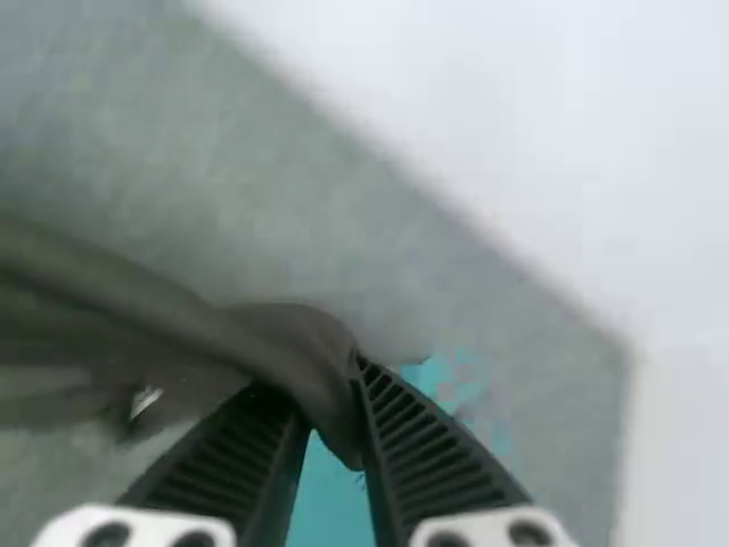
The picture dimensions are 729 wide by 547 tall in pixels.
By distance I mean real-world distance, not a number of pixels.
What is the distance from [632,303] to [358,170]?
0.341 meters

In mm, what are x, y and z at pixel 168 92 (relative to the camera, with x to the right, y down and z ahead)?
(-165, -145, 411)

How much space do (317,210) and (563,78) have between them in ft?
0.741

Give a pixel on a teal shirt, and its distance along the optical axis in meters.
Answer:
[450, 382], 0.472 meters

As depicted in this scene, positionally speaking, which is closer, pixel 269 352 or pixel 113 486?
pixel 269 352

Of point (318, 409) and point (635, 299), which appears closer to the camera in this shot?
point (318, 409)

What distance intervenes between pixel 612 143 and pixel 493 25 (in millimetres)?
139

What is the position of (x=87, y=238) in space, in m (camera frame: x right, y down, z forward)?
(-0.192, -0.024, 0.344)

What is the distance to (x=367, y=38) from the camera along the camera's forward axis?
436 mm

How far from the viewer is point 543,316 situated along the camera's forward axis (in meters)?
0.574

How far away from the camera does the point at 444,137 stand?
0.487 metres

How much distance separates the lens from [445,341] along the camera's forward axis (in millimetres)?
486

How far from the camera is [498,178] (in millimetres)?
503

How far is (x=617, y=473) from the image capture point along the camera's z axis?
561 millimetres

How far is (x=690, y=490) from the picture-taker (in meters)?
0.523

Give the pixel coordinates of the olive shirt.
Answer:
(273, 342)

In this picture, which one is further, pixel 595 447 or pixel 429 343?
pixel 595 447

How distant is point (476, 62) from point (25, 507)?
0.430 m

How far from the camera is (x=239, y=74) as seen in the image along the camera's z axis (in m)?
0.456
